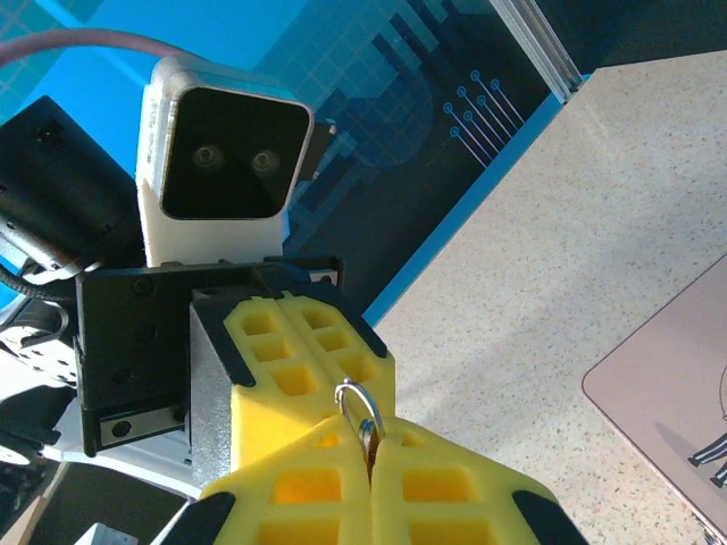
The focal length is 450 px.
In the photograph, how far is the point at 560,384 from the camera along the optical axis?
0.45 m

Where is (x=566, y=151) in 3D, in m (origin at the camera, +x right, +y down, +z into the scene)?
(0.308, -0.192, 0.677)

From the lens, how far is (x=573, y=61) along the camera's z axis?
0.78 m

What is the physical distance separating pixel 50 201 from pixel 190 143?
0.279 feet

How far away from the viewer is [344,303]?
149mm

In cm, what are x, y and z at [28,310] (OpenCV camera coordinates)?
(-18.1, 1.8, 23.7)

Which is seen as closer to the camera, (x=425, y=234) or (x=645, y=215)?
(x=645, y=215)

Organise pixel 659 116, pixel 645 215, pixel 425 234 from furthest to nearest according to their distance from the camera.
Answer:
pixel 425 234, pixel 659 116, pixel 645 215

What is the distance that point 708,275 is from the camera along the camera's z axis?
32.4 cm

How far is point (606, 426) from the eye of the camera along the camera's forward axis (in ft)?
1.30

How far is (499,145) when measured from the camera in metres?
0.84

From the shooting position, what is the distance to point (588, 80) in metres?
0.75

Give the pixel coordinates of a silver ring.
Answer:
(357, 407)

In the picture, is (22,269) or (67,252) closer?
(67,252)

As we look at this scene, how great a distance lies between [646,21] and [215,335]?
75.9 cm

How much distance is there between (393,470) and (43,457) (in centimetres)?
49.0

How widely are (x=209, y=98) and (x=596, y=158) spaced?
627 millimetres

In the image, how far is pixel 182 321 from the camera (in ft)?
0.48
